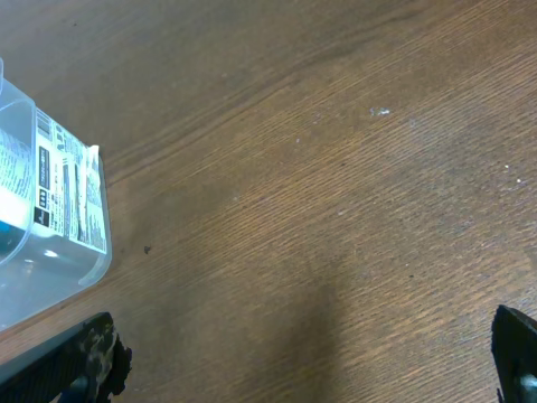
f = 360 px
The forward distance from the fingertips along the gripper's pointing direction to the container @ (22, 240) is 0.085 m.
In this image, the container sits on the gripper's left.
